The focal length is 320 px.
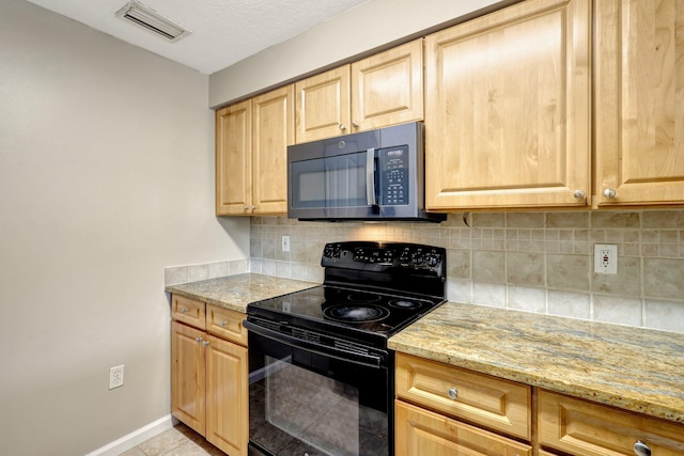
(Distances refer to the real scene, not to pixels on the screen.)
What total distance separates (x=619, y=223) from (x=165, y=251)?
93.2 inches

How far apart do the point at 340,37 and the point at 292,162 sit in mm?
672

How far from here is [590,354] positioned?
984 mm

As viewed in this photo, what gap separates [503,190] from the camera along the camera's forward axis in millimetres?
1205

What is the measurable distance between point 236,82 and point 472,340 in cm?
202

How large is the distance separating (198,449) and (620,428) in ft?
6.66

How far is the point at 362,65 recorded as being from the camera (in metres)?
1.54

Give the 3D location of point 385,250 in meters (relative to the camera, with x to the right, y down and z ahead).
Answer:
(0.24, 0.13, 1.77)

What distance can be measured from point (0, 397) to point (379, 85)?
2.25 metres

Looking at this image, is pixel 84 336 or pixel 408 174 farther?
pixel 84 336

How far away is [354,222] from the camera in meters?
1.96

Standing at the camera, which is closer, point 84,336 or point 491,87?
point 491,87

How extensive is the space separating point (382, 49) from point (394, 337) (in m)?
1.28

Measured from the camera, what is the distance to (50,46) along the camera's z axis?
157cm

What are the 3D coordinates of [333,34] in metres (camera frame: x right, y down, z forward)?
(-0.04, -0.98, 1.61)

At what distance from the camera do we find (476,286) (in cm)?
154

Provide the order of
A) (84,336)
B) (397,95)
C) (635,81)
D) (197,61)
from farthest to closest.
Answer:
(197,61)
(84,336)
(397,95)
(635,81)

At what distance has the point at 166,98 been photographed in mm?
2029

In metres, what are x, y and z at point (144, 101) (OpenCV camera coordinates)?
(-1.20, -0.77, 1.93)

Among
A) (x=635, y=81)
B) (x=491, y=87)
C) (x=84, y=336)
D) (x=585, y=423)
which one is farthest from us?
(x=84, y=336)

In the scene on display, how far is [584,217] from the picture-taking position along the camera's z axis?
51.6 inches

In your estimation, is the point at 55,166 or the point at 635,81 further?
the point at 55,166

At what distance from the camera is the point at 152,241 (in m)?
1.97
